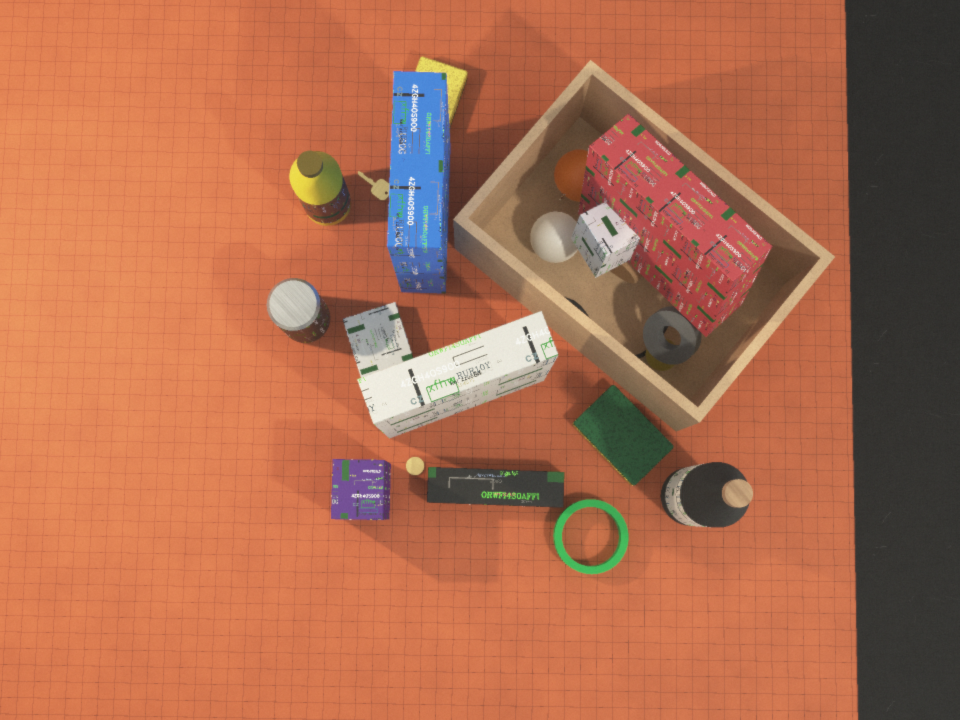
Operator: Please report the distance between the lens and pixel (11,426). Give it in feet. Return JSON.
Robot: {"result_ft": 5.4}
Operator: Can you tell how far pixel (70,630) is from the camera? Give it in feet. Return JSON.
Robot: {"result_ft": 5.3}
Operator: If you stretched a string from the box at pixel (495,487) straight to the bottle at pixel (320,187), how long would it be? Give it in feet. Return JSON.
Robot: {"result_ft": 1.4}
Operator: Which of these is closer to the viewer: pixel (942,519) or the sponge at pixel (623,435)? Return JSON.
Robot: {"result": "sponge at pixel (623,435)"}
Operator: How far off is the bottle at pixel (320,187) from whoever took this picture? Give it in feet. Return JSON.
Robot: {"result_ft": 5.0}
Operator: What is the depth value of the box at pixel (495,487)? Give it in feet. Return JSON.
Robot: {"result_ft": 5.2}
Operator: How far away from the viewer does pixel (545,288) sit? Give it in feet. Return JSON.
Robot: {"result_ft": 4.9}
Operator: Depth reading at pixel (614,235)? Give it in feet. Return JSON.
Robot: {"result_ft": 4.9}
